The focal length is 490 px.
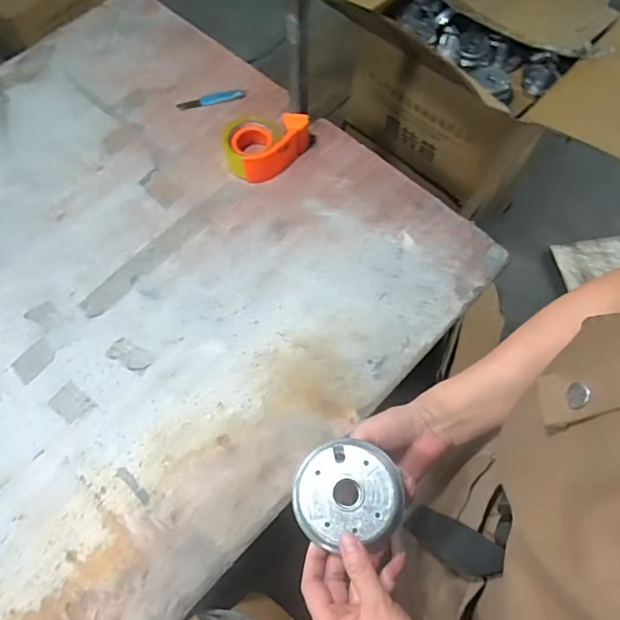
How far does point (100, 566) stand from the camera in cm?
62.2

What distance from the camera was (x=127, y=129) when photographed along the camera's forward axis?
0.983m

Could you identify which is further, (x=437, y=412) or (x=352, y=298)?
(x=352, y=298)

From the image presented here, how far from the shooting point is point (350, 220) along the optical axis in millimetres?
873

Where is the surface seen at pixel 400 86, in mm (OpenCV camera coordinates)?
(209, -519, 1186)

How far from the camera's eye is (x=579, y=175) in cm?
190.4

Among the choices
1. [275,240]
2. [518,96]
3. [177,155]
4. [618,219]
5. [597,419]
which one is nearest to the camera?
[597,419]

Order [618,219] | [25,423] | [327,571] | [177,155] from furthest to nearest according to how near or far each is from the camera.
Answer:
[618,219], [177,155], [25,423], [327,571]

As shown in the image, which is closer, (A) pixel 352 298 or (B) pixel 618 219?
(A) pixel 352 298

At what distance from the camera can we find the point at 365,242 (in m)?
0.853

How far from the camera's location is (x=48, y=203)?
892mm

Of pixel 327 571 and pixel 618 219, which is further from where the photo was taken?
pixel 618 219

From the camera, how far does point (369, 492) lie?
1.281ft

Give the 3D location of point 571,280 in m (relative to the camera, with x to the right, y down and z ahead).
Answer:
(0.908, -0.098, 1.733)

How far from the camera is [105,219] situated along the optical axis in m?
0.870

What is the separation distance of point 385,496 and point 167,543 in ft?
1.274

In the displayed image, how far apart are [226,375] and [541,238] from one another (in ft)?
5.064

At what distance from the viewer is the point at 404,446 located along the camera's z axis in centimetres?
45.3

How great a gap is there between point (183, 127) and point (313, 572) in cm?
88.3

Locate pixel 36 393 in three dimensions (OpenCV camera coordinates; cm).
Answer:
(-41.6, 12.8, 73.0)

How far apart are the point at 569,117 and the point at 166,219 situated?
2.751 feet

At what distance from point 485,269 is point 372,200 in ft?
0.756

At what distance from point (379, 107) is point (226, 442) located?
97.9 centimetres
